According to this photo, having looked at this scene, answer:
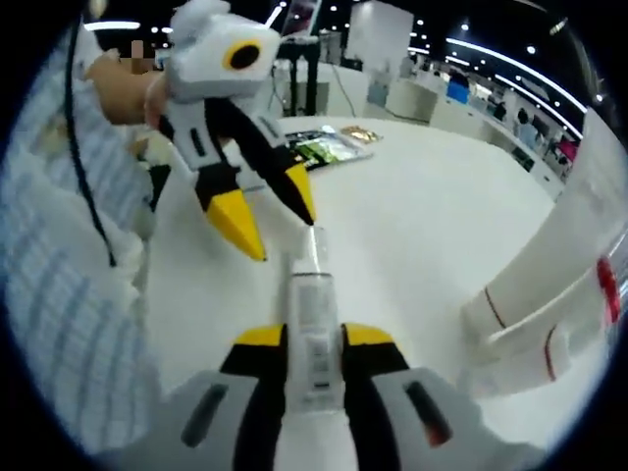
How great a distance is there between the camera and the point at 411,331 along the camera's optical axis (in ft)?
0.436

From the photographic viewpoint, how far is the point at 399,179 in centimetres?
26.8

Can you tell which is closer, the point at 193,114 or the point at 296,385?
the point at 296,385

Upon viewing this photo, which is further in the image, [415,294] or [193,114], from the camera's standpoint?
[415,294]

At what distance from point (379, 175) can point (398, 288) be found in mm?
167

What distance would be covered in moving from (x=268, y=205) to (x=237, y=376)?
0.543 ft

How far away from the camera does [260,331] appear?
97mm

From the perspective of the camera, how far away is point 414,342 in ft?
0.416

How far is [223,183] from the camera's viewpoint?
11.3 cm

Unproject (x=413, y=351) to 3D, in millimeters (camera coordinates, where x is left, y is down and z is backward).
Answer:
(-73, 88, -122)

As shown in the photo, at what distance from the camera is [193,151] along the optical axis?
0.342 feet

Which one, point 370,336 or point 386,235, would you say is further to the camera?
point 386,235

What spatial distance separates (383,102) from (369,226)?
148.32 inches

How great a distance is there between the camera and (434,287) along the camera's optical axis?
0.160 m

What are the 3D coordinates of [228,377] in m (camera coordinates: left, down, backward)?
(0.032, 0.053, -0.057)

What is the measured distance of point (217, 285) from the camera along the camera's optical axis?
0.467 ft

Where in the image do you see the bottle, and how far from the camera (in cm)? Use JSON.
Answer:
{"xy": [313, 324], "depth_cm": 10.4}

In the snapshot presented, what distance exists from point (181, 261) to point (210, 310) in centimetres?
5.6
